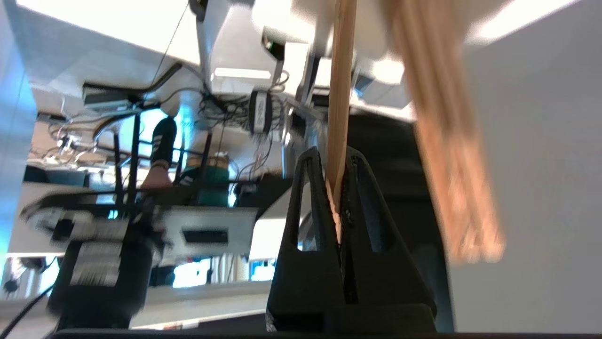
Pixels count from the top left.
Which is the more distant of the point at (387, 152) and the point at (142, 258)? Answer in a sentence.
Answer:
Between the point at (387, 152) and the point at (142, 258), the greater distance from the camera belongs to the point at (387, 152).
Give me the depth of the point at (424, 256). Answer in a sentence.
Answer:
From the look of it, the point at (424, 256) is 13.7 in from the camera.
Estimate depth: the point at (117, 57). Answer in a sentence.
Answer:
From where the picture was taken, the point at (117, 57) is about 39.7 in away.
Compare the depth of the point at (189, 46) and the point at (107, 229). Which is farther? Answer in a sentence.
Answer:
Comparing the point at (107, 229) and the point at (189, 46), the more distant object is the point at (189, 46).
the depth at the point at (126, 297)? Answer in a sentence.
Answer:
Measured from the camera, the point at (126, 297) is 11.8 in away.
